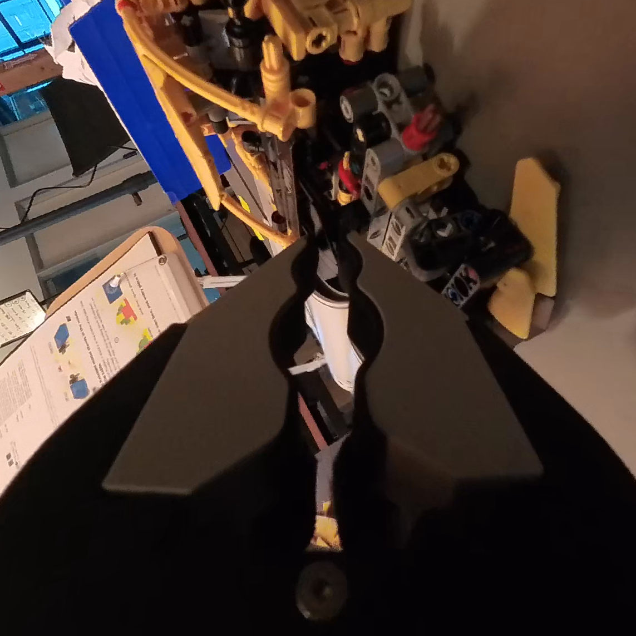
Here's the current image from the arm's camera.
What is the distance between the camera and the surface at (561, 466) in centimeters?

Roughly 6.8 centimeters

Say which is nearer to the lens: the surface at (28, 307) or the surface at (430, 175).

The surface at (430, 175)

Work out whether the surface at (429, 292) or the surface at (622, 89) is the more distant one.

The surface at (429, 292)

